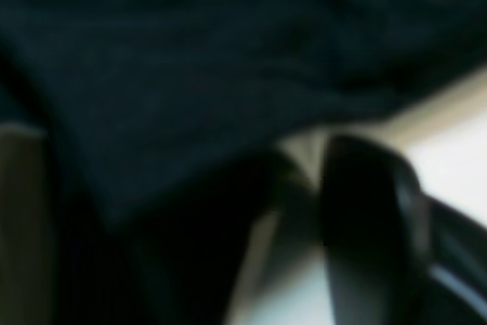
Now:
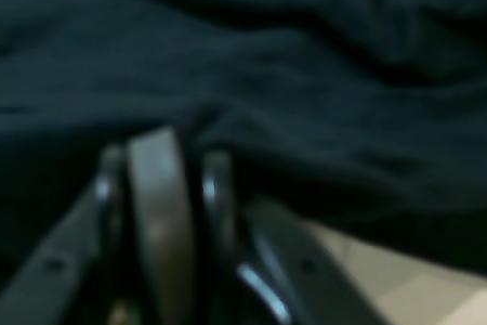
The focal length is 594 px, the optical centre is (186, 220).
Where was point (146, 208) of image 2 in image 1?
on the gripper
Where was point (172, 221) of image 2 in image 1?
moved
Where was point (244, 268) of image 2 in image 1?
on the gripper
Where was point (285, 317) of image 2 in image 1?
on the gripper
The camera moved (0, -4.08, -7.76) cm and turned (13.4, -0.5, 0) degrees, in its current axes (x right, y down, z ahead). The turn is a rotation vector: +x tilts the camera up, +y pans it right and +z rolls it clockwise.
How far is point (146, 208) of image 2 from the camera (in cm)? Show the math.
Match in image 1: it moves with the camera, so can't triangulate
Depth by eye ≈ 9.8 cm
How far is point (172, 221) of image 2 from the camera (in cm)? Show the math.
Match in image 1: it moved, so can't triangulate
Depth by eye ≈ 9.7 cm
